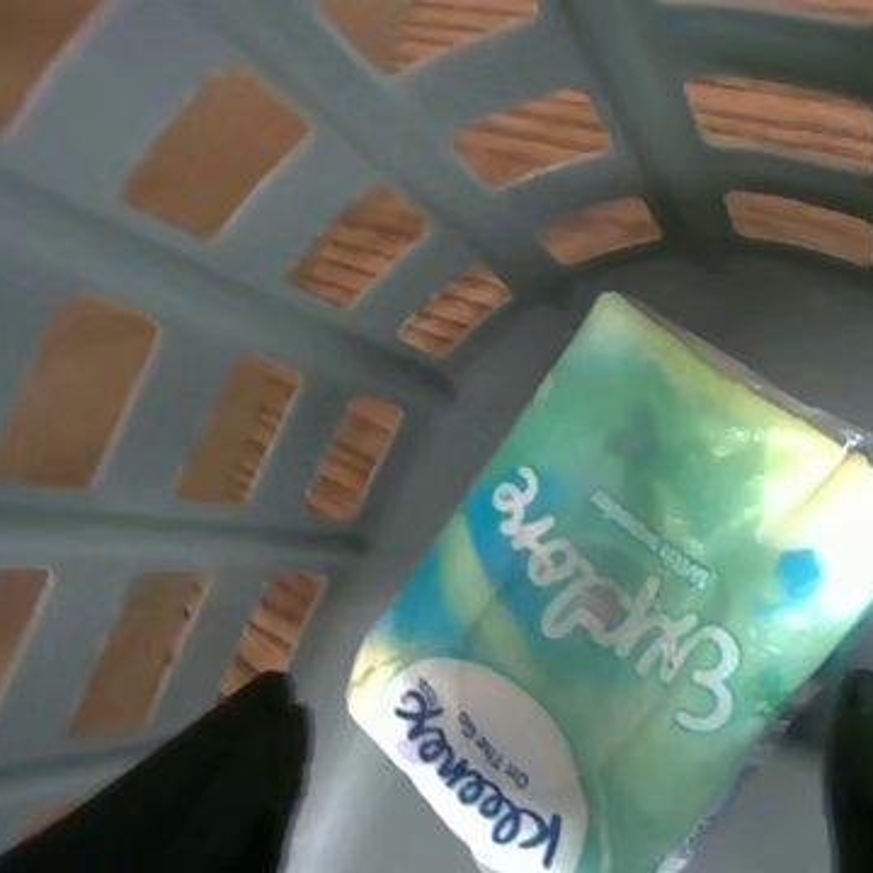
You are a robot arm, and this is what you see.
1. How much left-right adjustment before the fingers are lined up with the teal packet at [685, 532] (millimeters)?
20 mm to the right
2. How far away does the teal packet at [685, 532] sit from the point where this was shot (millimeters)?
about 101 mm
